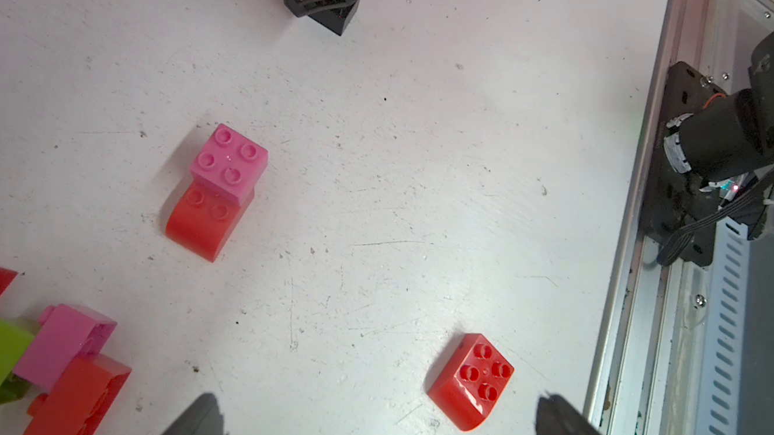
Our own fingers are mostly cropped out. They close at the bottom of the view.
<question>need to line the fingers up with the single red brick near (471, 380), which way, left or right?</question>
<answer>right</answer>
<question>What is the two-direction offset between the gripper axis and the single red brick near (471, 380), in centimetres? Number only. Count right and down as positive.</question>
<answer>[6.0, 11.7]</answer>
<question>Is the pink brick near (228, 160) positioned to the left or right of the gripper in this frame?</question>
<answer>left</answer>
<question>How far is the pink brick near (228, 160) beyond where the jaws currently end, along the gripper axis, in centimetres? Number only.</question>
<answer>14.3</answer>
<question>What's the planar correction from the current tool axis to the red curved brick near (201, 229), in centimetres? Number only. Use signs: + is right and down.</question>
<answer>[-9.9, 3.0]</answer>
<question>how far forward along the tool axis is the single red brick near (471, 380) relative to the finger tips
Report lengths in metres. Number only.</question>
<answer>0.105</answer>
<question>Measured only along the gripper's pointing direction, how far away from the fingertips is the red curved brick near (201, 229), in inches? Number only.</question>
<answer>5.2</answer>
